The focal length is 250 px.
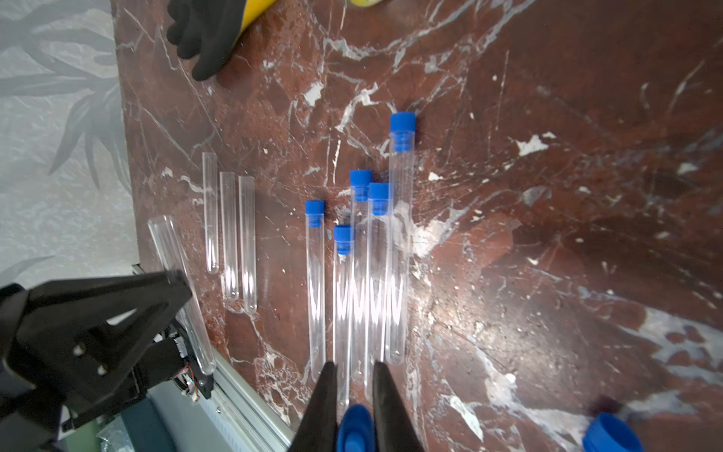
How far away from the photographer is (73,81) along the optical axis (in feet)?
1.608

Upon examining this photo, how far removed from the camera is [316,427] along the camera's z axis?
6.5 centimetres

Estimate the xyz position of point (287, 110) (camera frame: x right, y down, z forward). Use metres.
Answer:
(-0.058, -0.097, 0.226)

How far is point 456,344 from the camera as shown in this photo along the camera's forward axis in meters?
0.163

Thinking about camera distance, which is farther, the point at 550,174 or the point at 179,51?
the point at 179,51

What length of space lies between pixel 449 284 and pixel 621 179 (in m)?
0.092

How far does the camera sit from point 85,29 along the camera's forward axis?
484 millimetres

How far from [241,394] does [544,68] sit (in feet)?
1.468

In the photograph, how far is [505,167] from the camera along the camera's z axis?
0.438 ft

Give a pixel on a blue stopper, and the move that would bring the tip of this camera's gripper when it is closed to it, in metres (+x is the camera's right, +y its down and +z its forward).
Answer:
(354, 429), offset (0.000, 0.002, -0.024)

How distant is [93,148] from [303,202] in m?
0.596

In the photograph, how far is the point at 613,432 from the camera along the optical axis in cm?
11.4

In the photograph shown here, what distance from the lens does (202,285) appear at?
1.286 feet

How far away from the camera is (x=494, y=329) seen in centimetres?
14.8

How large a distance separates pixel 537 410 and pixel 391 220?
12.9 cm

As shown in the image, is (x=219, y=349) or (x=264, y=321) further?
(x=219, y=349)

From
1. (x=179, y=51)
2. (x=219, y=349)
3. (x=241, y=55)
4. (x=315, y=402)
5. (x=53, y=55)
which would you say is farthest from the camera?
(x=53, y=55)

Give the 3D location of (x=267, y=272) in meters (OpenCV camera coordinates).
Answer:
(-0.094, 0.046, 0.279)
